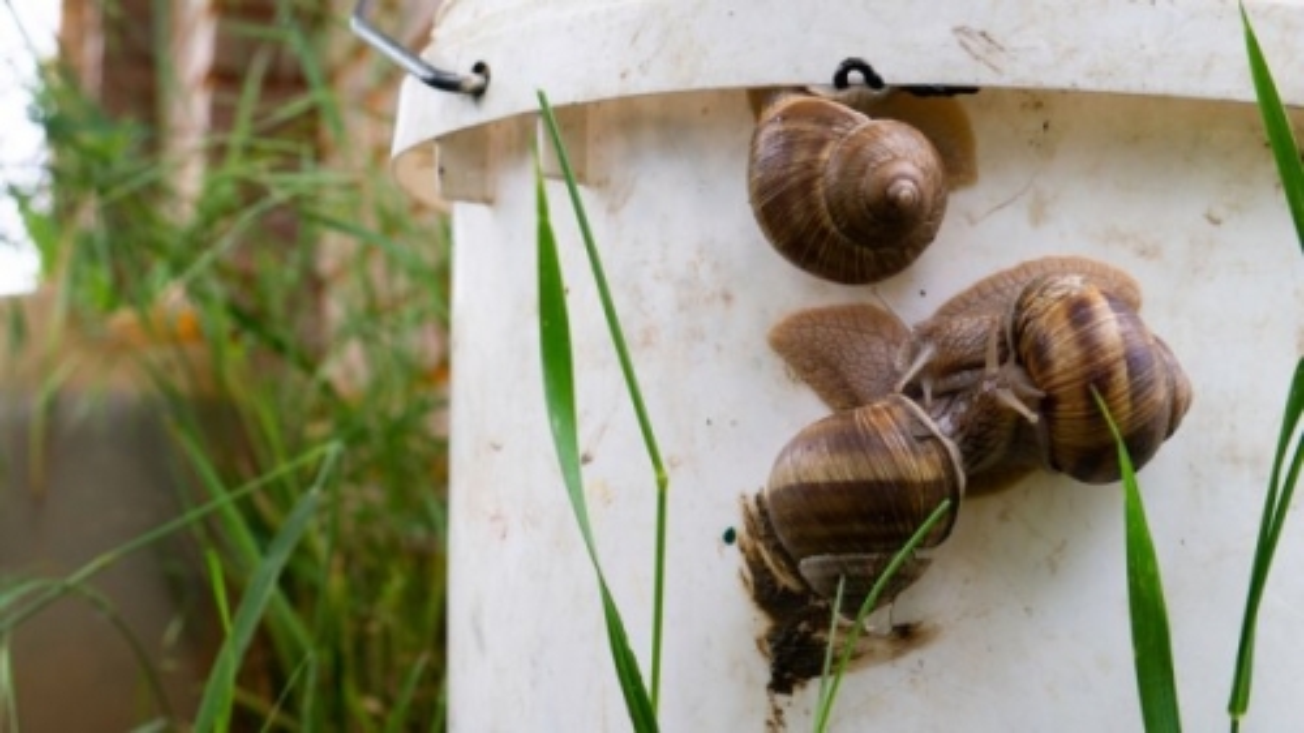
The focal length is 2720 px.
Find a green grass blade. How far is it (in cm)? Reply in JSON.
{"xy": [629, 379], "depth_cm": 50.2}
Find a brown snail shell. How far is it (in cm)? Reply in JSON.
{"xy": [1104, 361], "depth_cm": 49.9}
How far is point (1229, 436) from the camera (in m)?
0.539
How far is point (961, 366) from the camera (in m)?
0.524
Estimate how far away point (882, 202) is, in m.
0.508
